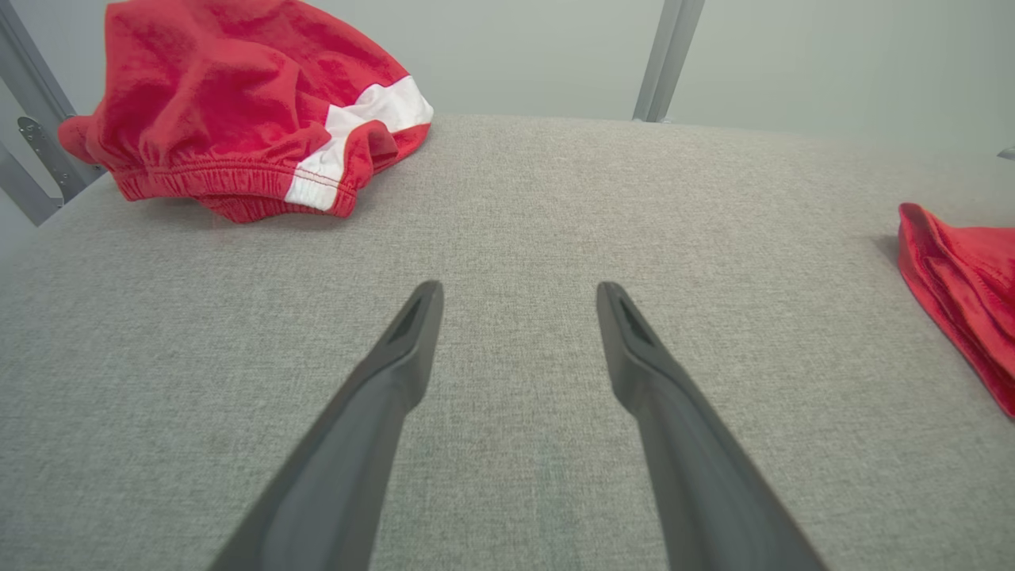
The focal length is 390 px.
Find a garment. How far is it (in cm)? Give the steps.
Position in the image: (262, 108)
Edge pixels: (96, 111), (432, 111)
Span in pixels = 432 - 96 = 336 px
Real span ≈ 19.1 cm
Distance from the camera = focal length · real span / span in pixels = 390 · 19.1 / 336 = 22.2 cm
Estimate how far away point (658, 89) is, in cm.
71.6
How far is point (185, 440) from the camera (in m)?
0.14
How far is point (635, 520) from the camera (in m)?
0.13
